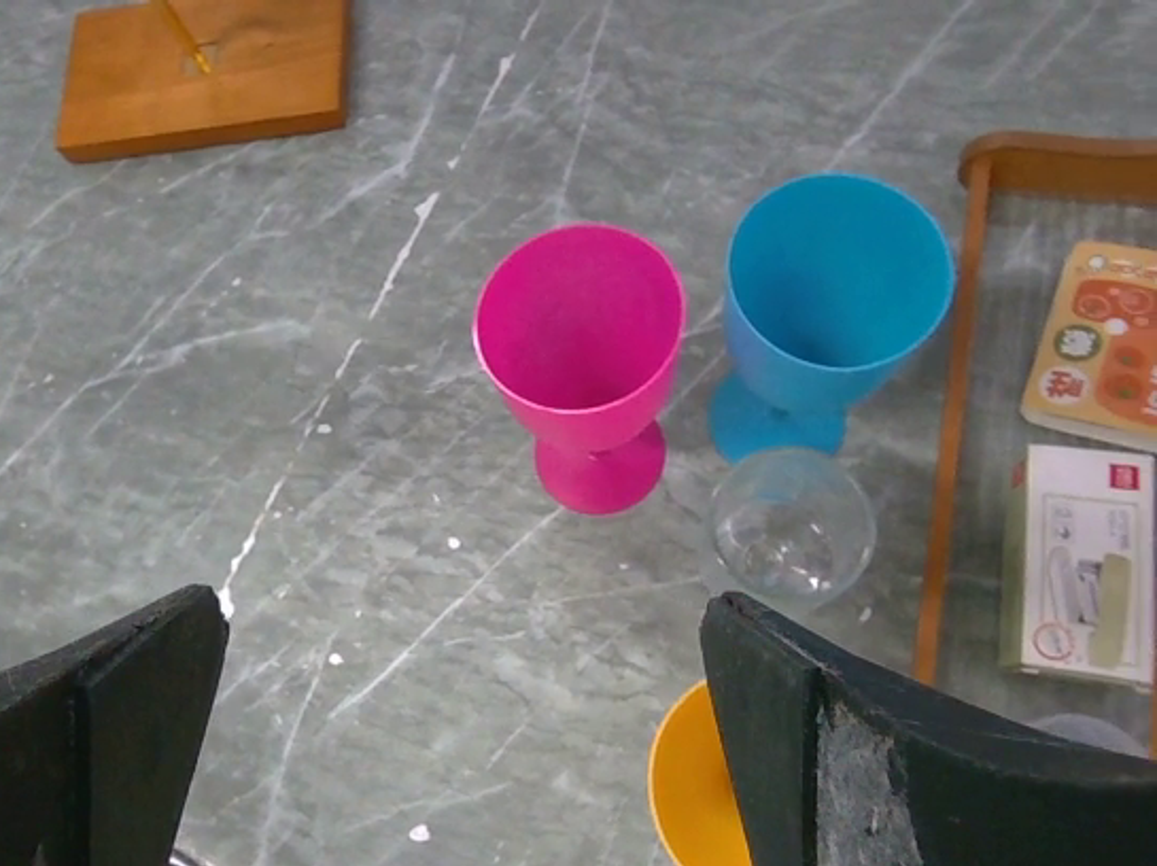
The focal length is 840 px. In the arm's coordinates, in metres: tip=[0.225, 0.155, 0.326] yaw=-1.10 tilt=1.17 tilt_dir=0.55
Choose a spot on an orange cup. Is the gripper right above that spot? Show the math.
Orange cup: pixel (701, 797)
Spot straight below the gripper: (594, 695)
Gap right in the picture ≈ 0.049 m
Gap up in the picture ≈ -0.046 m
Picture right, in the arm's axes = (cos(yaw), sin(yaw)) = (cos(-1.10), sin(-1.10)) = (0.454, -0.891)
Picture up, in the arm's axes = (-sin(yaw), cos(yaw)) = (0.891, 0.454)
Move = gap right × picture right + gap up × picture up = 0.049 × (0.454, -0.891) + (-0.046) × (0.891, 0.454) = (-0.019, -0.065) m
Target = tip + move = (0.225, 0.155) + (-0.019, -0.065) = (0.206, 0.090) m
Length of the move = √((-0.019)² + (-0.065)²) = 0.068 m
Lined up (within 0.02 m)? 0.068 ≥ 0.02, so no
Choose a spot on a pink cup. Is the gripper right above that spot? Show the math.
Pink cup: pixel (580, 340)
Spot straight below the gripper: (594, 695)
Gap right in the picture ≈ 0.006 m
Gap up in the picture ≈ 0.156 m
Picture right, in the arm's axes = (cos(yaw), sin(yaw)) = (cos(-1.10), sin(-1.10)) = (0.454, -0.891)
Picture up, in the arm's axes = (-sin(yaw), cos(yaw)) = (0.891, 0.454)
Move = gap right × picture right + gap up × picture up = 0.006 × (0.454, -0.891) + 0.156 × (0.891, 0.454) = (0.142, 0.065) m
Target = tip + move = (0.225, 0.155) + (0.142, 0.065) = (0.367, 0.220) m
Length of the move = √(0.142² + 0.065²) = 0.156 m
Lined up (within 0.02 m)? 0.156 ≥ 0.02, so no
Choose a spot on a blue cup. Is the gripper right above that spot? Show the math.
Blue cup: pixel (839, 287)
Spot straight below the gripper: (594, 695)
Gap right in the picture ≈ 0.123 m
Gap up in the picture ≈ 0.173 m
Picture right, in the arm's axes = (cos(yaw), sin(yaw)) = (cos(-1.10), sin(-1.10)) = (0.454, -0.891)
Picture up, in the arm's axes = (-sin(yaw), cos(yaw)) = (0.891, 0.454)
Move = gap right × picture right + gap up × picture up = 0.123 × (0.454, -0.891) + 0.173 × (0.891, 0.454) = (0.210, -0.031) m
Target = tip + move = (0.225, 0.155) + (0.210, -0.031) = (0.435, 0.124) m
Length of the move = √(0.210² + (-0.031)²) = 0.212 m
Lined up (within 0.02 m)? 0.212 ≥ 0.02, so no
